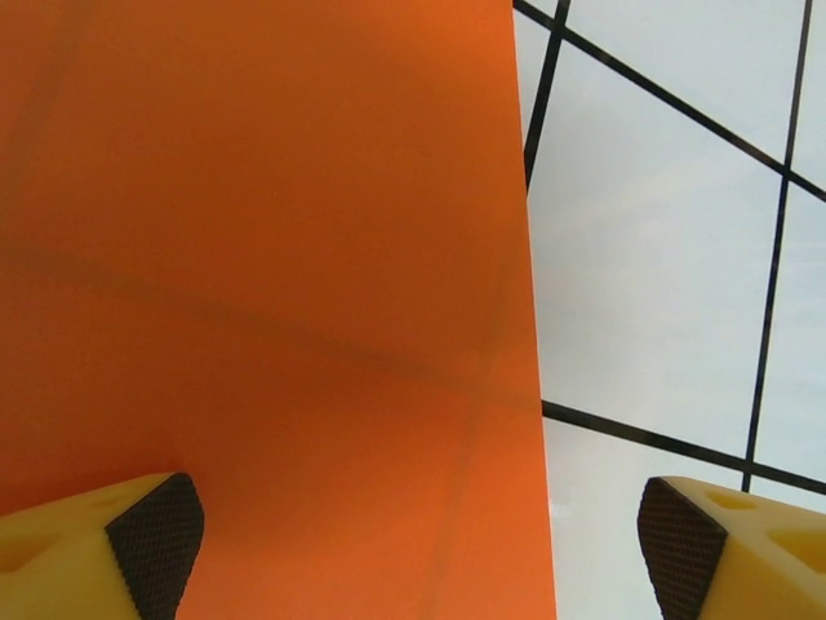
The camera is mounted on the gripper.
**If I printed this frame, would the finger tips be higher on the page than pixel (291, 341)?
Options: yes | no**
no

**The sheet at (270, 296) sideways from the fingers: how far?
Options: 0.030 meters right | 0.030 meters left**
0.030 meters left

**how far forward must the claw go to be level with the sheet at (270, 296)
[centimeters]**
2.5 centimeters.

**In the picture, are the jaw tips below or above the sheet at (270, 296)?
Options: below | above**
below

